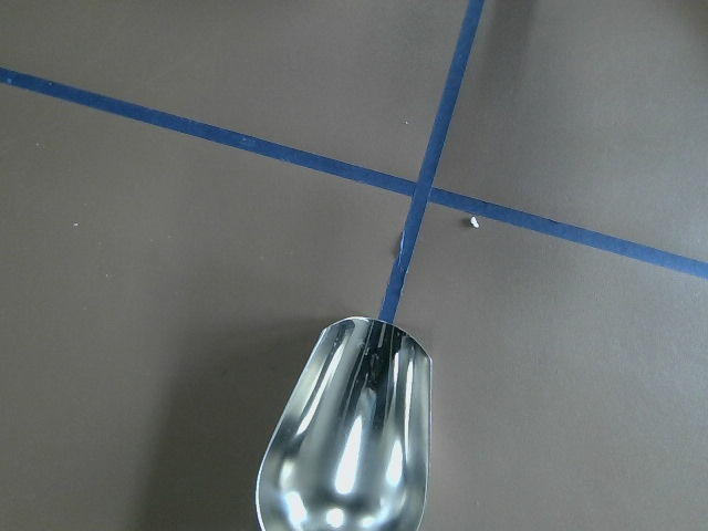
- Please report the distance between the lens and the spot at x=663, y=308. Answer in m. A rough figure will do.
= 0.33
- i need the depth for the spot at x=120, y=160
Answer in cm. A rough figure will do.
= 34
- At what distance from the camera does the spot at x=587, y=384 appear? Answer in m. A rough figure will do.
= 0.33
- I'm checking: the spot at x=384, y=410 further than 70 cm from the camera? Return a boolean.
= false
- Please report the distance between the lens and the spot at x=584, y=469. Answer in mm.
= 329
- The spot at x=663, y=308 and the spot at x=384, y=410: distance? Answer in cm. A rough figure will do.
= 19
